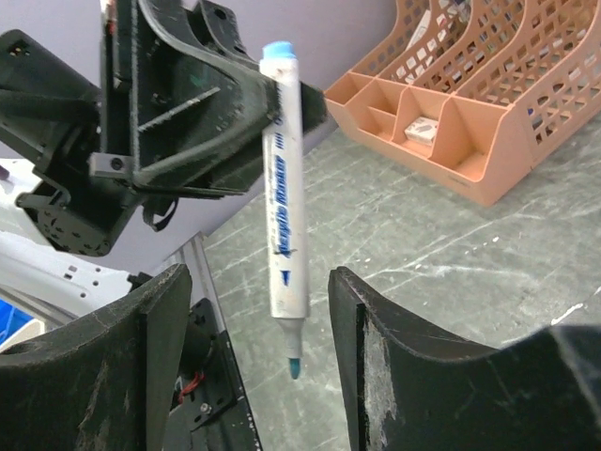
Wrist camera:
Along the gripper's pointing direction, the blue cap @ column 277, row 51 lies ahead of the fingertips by 5 centimetres.
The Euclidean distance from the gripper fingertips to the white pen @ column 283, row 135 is 5 centimetres.
